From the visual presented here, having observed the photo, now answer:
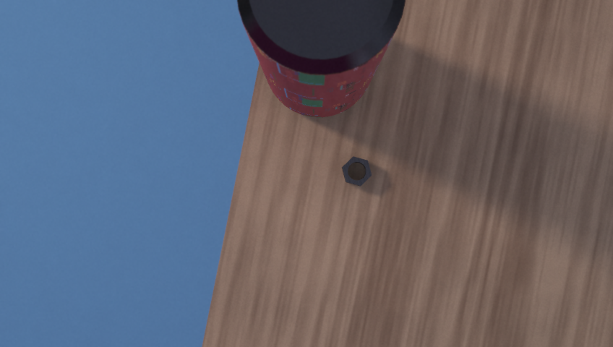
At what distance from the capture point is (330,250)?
1.148 ft

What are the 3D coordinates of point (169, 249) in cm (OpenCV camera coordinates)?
(-20.4, 11.3, 106.2)

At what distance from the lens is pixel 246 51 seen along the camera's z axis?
1068 millimetres

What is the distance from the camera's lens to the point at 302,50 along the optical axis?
0.715 ft

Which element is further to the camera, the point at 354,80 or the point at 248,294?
the point at 248,294

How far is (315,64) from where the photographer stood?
21.9 centimetres

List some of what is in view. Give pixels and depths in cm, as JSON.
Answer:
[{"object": "can", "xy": [320, 48], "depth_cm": 21.8}]

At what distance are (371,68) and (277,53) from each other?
43mm

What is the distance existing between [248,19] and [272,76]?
4.9 centimetres

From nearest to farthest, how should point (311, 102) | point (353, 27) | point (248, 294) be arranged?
1. point (353, 27)
2. point (311, 102)
3. point (248, 294)

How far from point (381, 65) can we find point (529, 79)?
0.240 ft

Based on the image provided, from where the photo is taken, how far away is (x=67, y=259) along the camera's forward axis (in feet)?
3.49

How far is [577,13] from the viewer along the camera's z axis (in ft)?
1.15

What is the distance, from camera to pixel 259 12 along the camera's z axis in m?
0.22

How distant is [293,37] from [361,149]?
5.50 inches

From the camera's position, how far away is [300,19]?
0.22 metres

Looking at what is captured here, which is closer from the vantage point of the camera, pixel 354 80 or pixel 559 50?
pixel 354 80

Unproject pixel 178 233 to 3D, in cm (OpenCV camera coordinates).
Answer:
(-19.1, 9.0, 106.2)
